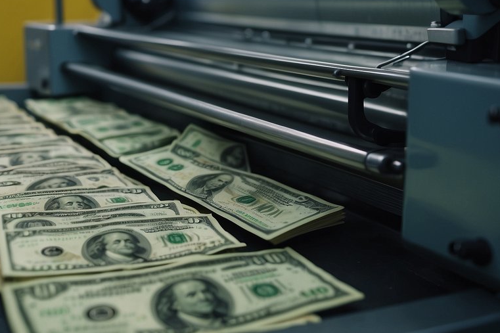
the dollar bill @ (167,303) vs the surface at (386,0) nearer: dollar bill @ (167,303)
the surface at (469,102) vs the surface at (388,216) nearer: surface at (469,102)
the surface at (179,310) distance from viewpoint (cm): 40
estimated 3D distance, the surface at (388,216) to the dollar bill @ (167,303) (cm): 16
